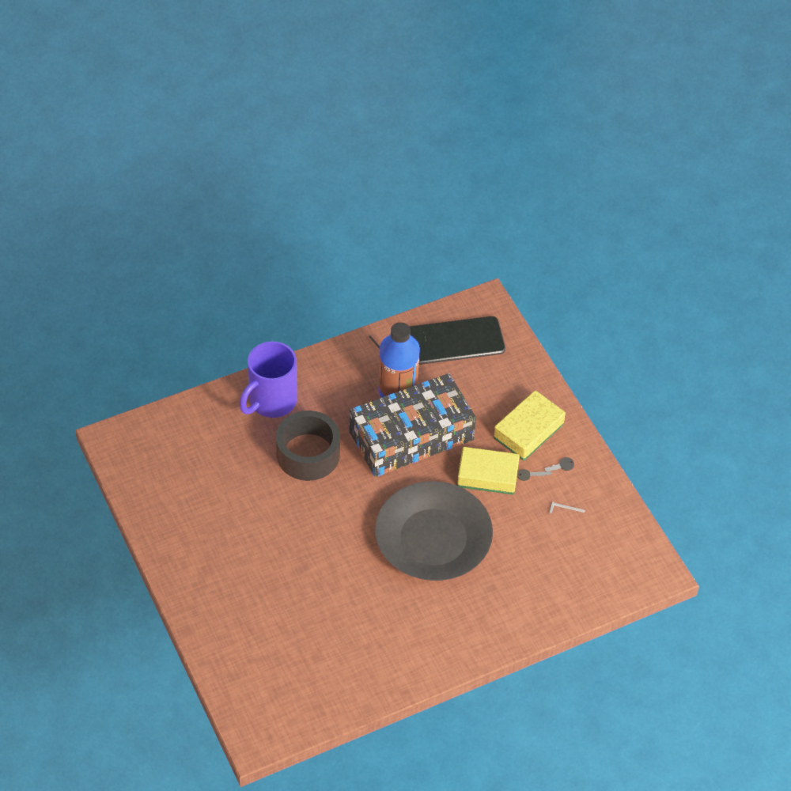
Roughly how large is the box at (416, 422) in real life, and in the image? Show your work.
Physical size: about 18.2 cm
Opposite edges: (357, 445), (468, 403)
Apparent size = sqrt((468 - 357)^2 + (445 - 403)^2) = 119 px
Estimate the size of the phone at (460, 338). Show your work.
Physical size: about 13.5 cm
Opposite edges: (419, 344), (502, 334)
Apparent size = sqrt((502 - 419)^2 + (344 - 334)^2) = 84 px
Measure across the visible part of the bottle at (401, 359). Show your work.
Physical size: about 5.9 cm
Opposite edges: (380, 359), (418, 360)
Apparent size = sqrt((418 - 380)^2 + (360 - 359)^2) = 38 px
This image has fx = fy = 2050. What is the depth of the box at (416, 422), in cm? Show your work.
Depth = focal length * physical size / apparent size = 2050 * 18.2 / 119 = 313.5 cm
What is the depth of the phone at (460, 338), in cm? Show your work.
Depth = focal length * physical size / apparent size = 2050 * 13.5 / 84 = 329.5 cm
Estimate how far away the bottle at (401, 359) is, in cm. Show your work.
Depth = focal length * physical size / apparent size = 2050 * 5.9 / 38 = 318.3 cm
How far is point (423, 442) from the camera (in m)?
3.116
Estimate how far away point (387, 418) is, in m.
3.122
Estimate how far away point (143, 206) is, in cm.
441.9
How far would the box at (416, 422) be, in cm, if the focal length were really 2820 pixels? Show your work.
Depth = focal length * physical size / apparent size = 2820 * 18.2 / 119 = 431.3 cm
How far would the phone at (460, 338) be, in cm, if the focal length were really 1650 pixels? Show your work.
Depth = focal length * physical size / apparent size = 1650 * 13.5 / 84 = 265.2 cm
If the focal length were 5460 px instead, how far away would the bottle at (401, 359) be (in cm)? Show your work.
Depth = focal length * physical size / apparent size = 5460 * 5.9 / 38 = 847.7 cm
